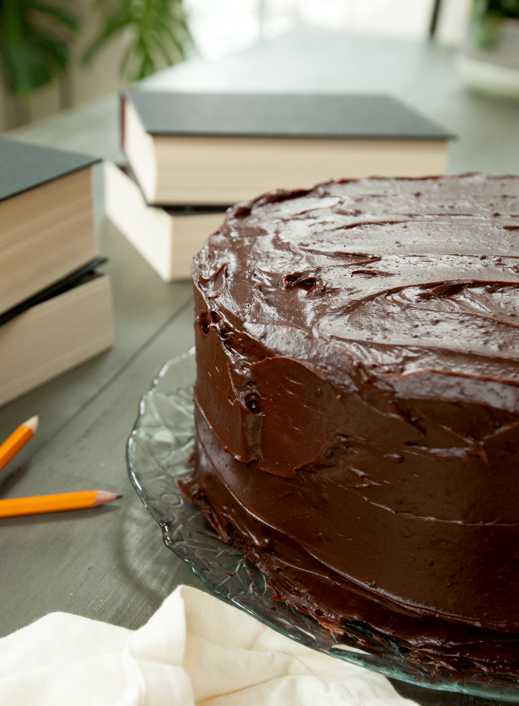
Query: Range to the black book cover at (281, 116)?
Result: 856 mm
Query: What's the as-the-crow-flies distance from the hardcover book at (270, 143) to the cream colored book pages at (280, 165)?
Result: 20 mm
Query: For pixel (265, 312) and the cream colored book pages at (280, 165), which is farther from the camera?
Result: the cream colored book pages at (280, 165)
